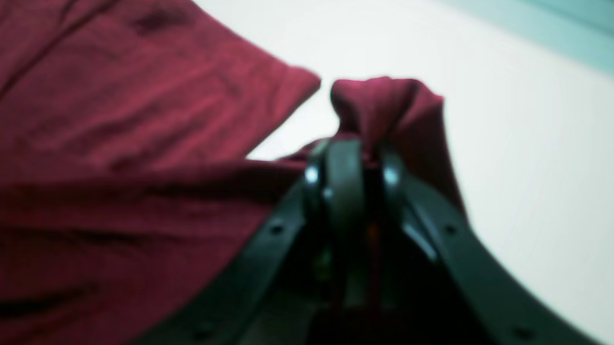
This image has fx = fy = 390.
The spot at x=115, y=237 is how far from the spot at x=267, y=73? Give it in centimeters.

17.9

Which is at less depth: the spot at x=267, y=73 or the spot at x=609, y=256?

spot at x=609, y=256

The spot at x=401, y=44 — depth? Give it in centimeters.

37.1

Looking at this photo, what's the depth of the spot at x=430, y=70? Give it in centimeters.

35.0

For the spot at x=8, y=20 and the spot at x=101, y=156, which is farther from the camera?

spot at x=8, y=20

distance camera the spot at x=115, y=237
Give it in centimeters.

24.9

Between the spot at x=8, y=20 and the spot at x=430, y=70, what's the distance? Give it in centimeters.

39.8

